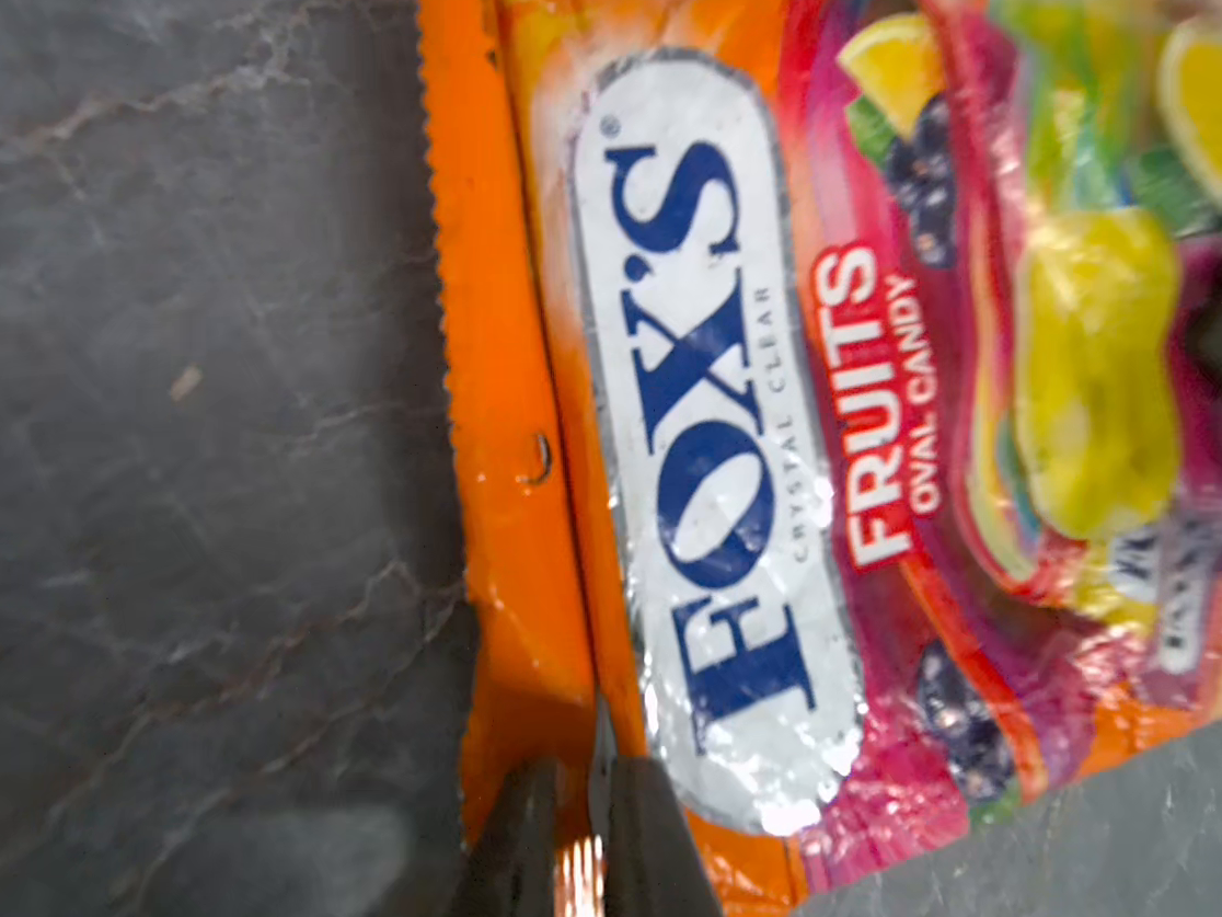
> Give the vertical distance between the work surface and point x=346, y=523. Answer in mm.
0 mm
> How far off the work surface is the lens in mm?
93 mm
